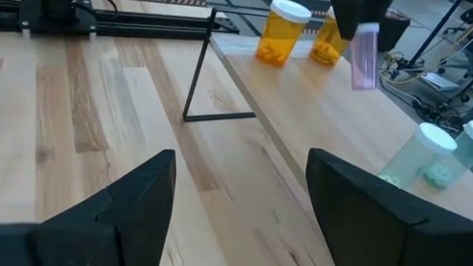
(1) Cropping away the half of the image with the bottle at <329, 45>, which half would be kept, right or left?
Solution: left
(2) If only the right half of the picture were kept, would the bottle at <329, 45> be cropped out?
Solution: no
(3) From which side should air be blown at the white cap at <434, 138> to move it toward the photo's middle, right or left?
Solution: right
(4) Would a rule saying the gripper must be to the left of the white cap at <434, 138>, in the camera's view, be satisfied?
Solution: yes
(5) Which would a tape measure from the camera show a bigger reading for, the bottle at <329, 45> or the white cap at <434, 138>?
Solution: the bottle
